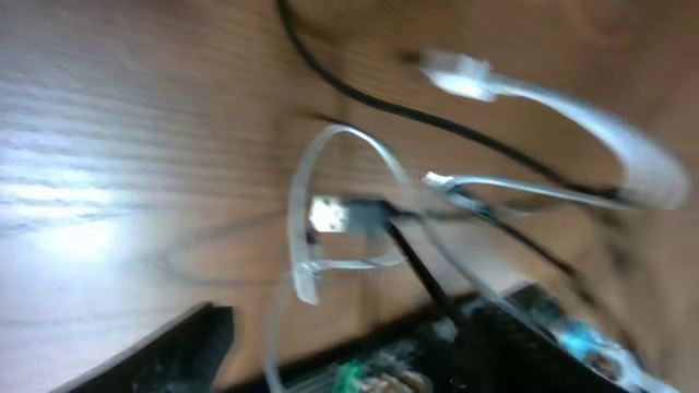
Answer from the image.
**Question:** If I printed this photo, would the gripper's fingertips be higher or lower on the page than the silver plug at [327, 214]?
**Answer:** Lower.

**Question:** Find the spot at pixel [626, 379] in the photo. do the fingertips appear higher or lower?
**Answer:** Higher.

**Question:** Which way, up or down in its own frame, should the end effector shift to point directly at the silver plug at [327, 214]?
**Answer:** Down.

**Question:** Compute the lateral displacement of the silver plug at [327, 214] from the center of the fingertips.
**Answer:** 1.8 cm to the left.

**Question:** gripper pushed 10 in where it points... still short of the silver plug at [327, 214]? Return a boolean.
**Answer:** False

